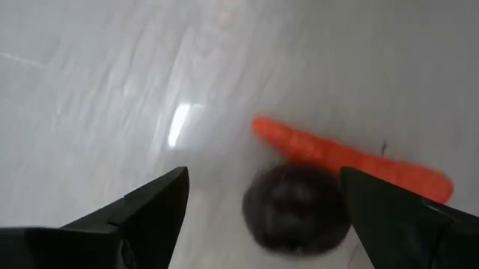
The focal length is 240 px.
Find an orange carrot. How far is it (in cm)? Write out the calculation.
Pixel: (303, 148)
Edges: (253, 130), (451, 193)
Size in pixels = √((451 - 253)² + (193 - 130)²) = 208 px
True size ≈ 15.1 cm
Distance = focal length × true size / size in pixels = 240 × 15.1 / 208 = 17.4 cm
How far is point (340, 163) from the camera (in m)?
0.18
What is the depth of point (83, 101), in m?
0.19
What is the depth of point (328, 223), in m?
0.15
